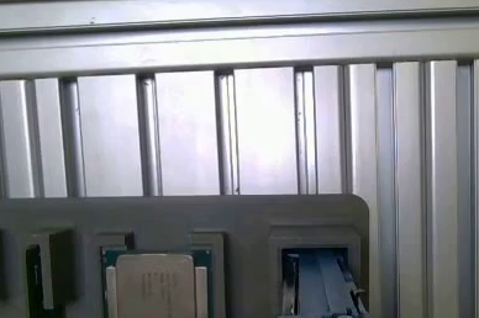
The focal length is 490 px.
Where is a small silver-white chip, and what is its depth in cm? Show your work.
Location: (154, 284)
Edges: (117, 297), (194, 297)
Apparent size = 194 - 117 = 77 px
Actual size ≈ 3.6 cm
Distance = focal length · actual size / apparent size = 490 · 3.6 / 77 = 22.9 cm
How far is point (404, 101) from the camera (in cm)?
24.3
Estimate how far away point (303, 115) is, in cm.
24.4
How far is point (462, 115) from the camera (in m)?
0.245
